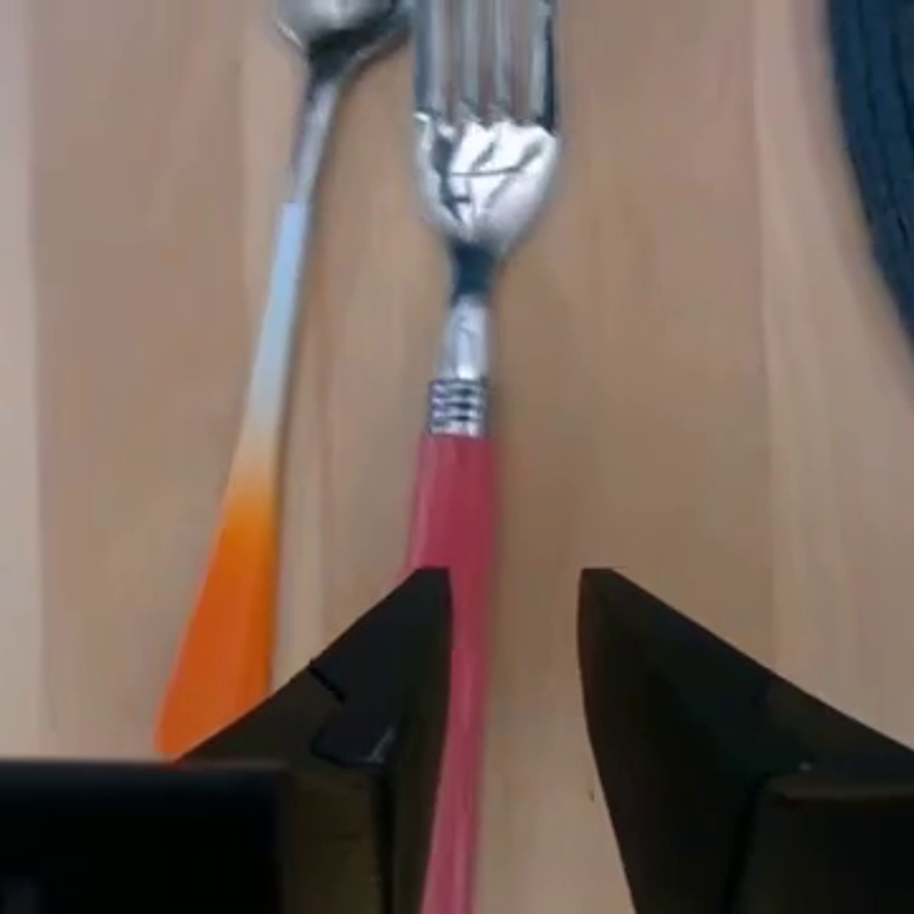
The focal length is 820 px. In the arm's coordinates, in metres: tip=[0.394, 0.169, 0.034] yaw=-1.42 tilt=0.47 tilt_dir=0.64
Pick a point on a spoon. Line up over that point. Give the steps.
Spoon: at (265, 382)
Going straight down, the gripper lands at: (547, 583)
Offset right in the image ≈ -0.053 m
Offset up in the image ≈ 0.037 m
Image right, in the arm's axes = (cos(yaw), sin(yaw)) = (cos(-1.42), sin(-1.42)) = (0.150, -0.989)
Image up, in the arm's axes = (-sin(yaw), cos(yaw)) = (0.989, 0.150)
Move = offset right · image right + offset up · image up = -0.053 · (0.150, -0.989) + 0.037 · (0.989, 0.150) = (0.029, 0.058) m
Target = tip + move = (0.394, 0.169) + (0.029, 0.058) = (0.423, 0.227) m
Length of the move = √(0.029² + 0.058²) = 0.065 m
Lined up before moving (within 0.02 m)? 0.065 ≥ 0.02, so no
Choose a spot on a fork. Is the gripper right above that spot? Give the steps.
Fork: at (468, 333)
Going straight down, the gripper lands at: (547, 583)
Offset right in the image ≈ -0.013 m
Offset up in the image ≈ 0.045 m
Image right, in the arm's axes = (cos(yaw), sin(yaw)) = (cos(-1.42), sin(-1.42)) = (0.150, -0.989)
Image up, in the arm's axes = (-sin(yaw), cos(yaw)) = (0.989, 0.150)
Move = offset right · image right + offset up · image up = -0.013 · (0.150, -0.989) + 0.045 · (0.989, 0.150) = (0.043, 0.020) m
Target = tip + move = (0.394, 0.169) + (0.043, 0.020) = (0.437, 0.189) m
Length of the move = √(0.043² + 0.020²) = 0.047 m
Lined up (within 0.02 m)? 0.047 ≥ 0.02, so no
